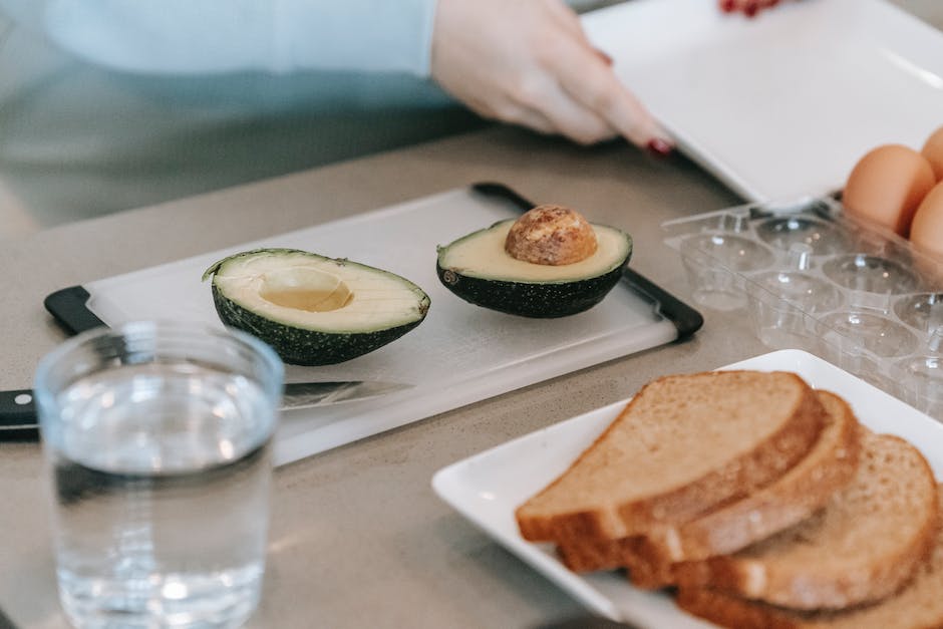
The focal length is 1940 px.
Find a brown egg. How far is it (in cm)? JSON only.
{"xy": [888, 187], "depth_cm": 94.8}
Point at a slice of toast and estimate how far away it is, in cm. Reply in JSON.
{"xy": [677, 455], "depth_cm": 71.7}
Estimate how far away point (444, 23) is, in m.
1.053
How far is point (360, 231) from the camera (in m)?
0.954
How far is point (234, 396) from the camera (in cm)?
70.1
